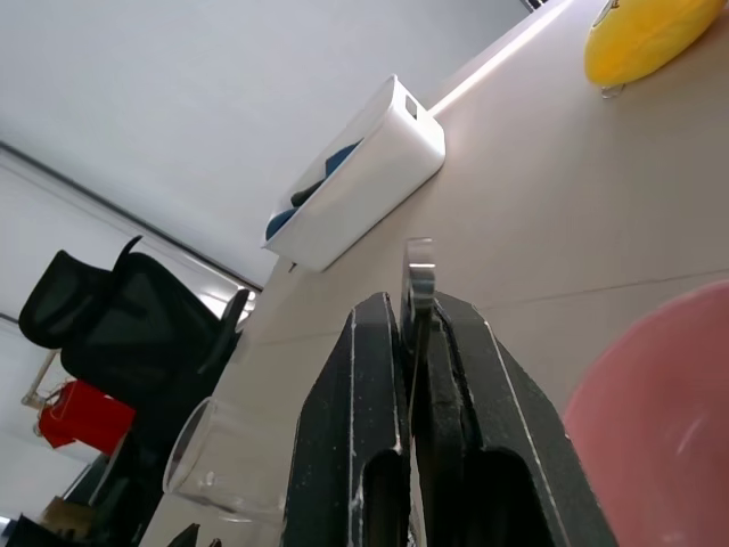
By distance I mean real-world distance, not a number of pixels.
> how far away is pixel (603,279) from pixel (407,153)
About 27.2 cm.
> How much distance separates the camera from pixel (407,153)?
About 47.1 cm.
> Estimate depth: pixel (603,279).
About 24.8 cm.
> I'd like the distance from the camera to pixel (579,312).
About 24.9 cm.
